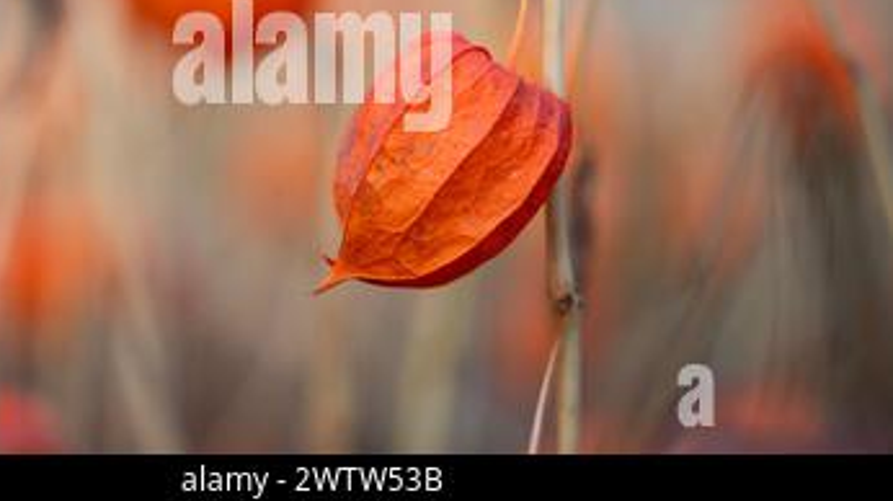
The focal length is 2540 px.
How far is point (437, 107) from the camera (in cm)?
42.7
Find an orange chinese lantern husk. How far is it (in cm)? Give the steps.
Pixel: (445, 171)
Opposite edges: (323, 290), (530, 83)
Size in pixels = sqrt((530 - 323)^2 + (290 - 83)^2) = 293 px
Actual size ≈ 4.9 cm
Distance from the camera = focal length * actual size / size in pixels = 2540 * 4.9 / 293 = 42.5 cm
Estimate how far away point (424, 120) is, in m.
0.425
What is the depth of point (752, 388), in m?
0.658
